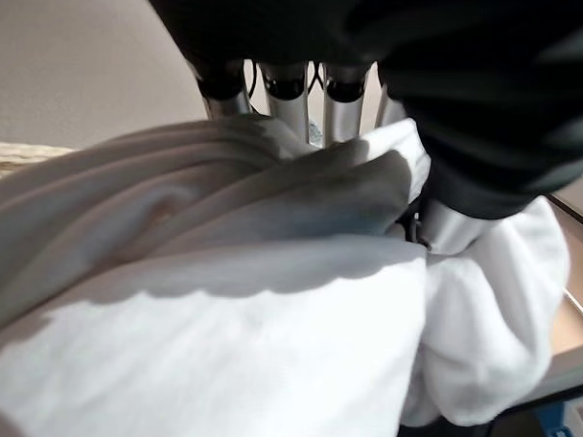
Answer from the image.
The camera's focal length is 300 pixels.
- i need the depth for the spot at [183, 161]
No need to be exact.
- The spot at [183, 161] sits about 10 centimeters away.
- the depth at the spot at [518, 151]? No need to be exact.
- Depth: 6 centimeters.
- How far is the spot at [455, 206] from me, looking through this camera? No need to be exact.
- Estimated at 8 centimeters.
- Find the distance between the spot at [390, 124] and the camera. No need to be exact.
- About 12 centimeters.
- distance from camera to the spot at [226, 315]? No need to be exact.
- Its depth is about 8 centimeters.
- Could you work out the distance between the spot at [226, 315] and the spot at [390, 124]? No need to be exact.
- Roughly 9 centimeters in a straight line.
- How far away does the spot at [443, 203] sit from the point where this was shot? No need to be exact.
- Roughly 8 centimeters.
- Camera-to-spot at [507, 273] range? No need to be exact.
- Maybe 9 centimeters.
